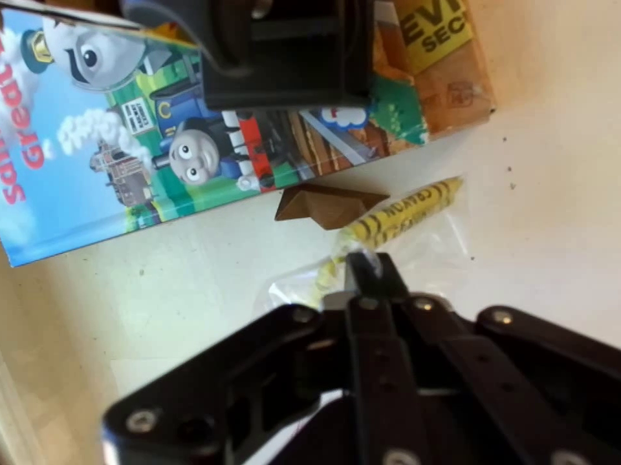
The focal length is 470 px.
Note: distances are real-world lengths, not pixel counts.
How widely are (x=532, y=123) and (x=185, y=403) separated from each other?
0.232 m

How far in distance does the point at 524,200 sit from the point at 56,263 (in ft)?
1.073

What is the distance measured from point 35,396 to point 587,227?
40.6 cm

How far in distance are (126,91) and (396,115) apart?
136 mm

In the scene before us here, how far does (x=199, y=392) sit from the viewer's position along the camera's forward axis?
0.299 ft

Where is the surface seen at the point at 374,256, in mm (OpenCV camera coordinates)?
(21, 8, 163)

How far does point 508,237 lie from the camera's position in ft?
0.882

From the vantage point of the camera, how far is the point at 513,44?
24.6cm

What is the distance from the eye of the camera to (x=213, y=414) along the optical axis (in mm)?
87

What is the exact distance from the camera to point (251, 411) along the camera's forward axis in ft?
0.337

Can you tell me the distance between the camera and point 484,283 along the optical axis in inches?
10.95

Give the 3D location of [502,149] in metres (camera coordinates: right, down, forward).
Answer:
(0.101, -0.044, 0.259)

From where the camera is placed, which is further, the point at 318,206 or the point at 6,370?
the point at 6,370

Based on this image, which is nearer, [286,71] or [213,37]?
[213,37]

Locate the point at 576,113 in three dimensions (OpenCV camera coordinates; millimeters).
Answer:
(132, -60, 247)

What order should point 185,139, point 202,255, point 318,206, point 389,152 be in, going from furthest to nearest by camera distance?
point 202,255, point 318,206, point 185,139, point 389,152

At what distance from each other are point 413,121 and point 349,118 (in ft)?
0.091

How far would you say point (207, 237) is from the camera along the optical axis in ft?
1.039

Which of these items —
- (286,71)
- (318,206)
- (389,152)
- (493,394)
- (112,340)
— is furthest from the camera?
(112,340)

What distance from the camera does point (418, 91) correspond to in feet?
0.702

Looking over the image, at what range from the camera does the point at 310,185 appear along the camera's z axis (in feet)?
0.913

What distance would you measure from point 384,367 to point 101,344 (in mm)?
327
